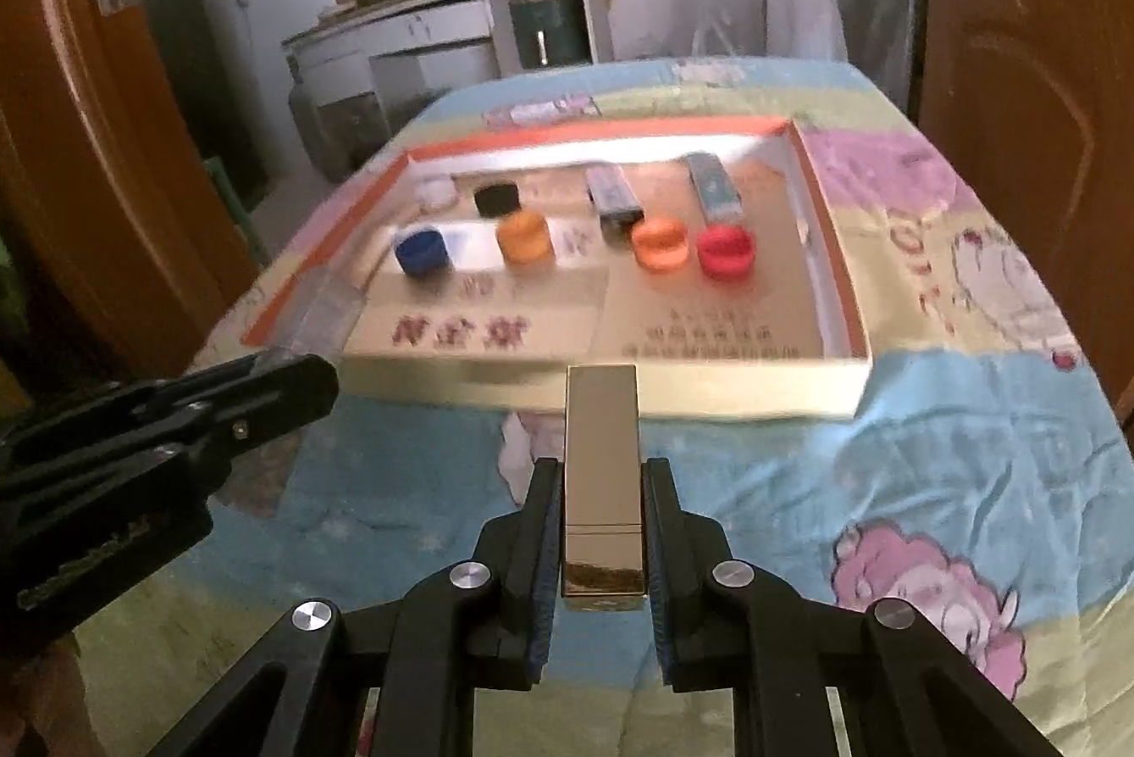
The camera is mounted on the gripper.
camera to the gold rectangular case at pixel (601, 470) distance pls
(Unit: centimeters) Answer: 11.3 cm
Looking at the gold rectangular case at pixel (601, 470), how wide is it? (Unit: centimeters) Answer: 1.7 cm
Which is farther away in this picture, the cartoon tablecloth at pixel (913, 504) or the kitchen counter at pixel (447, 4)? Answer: the kitchen counter
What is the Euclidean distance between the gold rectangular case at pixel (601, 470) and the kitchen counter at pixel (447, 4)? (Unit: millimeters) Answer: 1794 mm
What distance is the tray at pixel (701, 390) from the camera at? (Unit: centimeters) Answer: 18.7 cm
